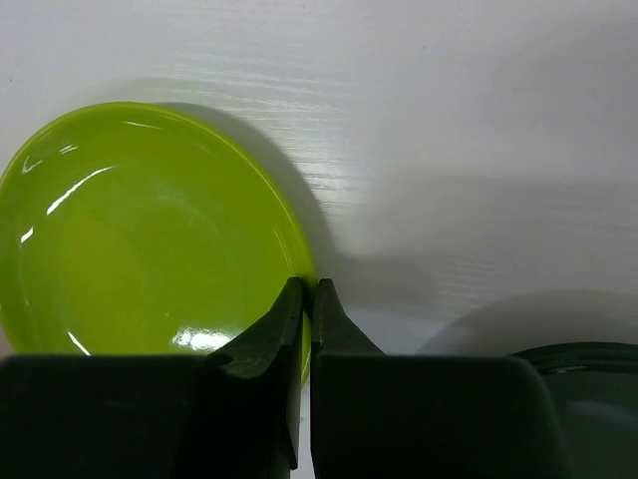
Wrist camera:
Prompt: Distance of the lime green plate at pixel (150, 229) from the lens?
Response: Around 15.5 centimetres.

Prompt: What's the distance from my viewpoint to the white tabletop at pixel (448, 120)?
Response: The white tabletop at pixel (448, 120) sits about 13.2 centimetres away.

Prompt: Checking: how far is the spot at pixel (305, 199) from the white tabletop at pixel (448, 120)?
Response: They're about 5.7 centimetres apart.

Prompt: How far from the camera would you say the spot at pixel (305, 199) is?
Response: Approximately 14.8 centimetres.

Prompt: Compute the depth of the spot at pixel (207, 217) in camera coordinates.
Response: Maybe 14.9 centimetres.

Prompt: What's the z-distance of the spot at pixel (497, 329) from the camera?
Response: Estimated at 14.4 centimetres.

